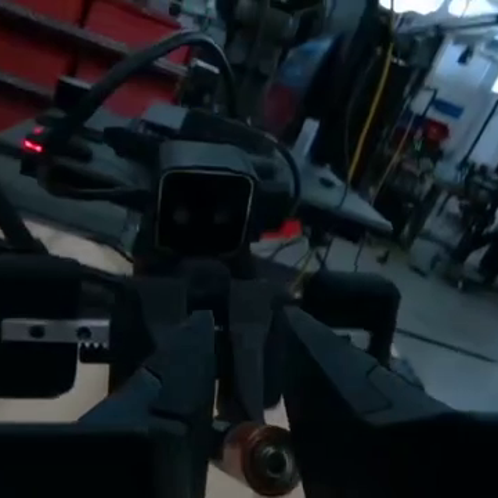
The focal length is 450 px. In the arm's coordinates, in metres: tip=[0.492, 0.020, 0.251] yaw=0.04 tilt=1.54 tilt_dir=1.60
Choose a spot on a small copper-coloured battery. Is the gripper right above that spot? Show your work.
Small copper-coloured battery: pixel (255, 461)
Spot straight below the gripper: below the image
Gap right in the image: about 0.014 m
Gap up in the image: about -0.012 m (as if seen from straight overhead; perspective puts the point's pixel above the landing spot)
Image right, in the arm's axes = (cos(yaw), sin(yaw)) = (cos(0.04), sin(0.04)) = (0.999, 0.040)
Image up, in the arm's axes = (-sin(yaw), cos(yaw)) = (-0.040, 0.999)
Move = gap right * image right + gap up * image up = 0.014 * (0.999, 0.040) + (-0.012) * (-0.040, 0.999) = (0.014, -0.011) m
Goal = tip + move = (0.492, 0.020) + (0.014, -0.011) = (0.506, 0.009) m
Distance to move = sqrt(0.014^2 + (-0.011)^2) = 0.018 m
Lined up (within 0.02 m)? 0.018 < 0.02, so yes
